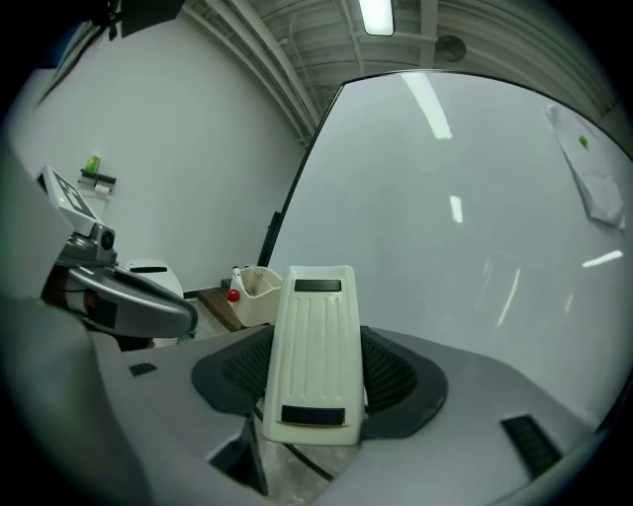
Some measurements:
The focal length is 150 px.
farther from camera (the spot at <263, 228> vs the eraser at <315, 336>): The spot at <263, 228>.
depth at the spot at <290, 367>: 7 centimeters.
viewer distance to the spot at <331, 256>: 31 centimeters.
measured depth of the spot at <306, 256>: 35 centimeters.
the spot at <398, 152> depth from viewpoint: 26 centimeters.
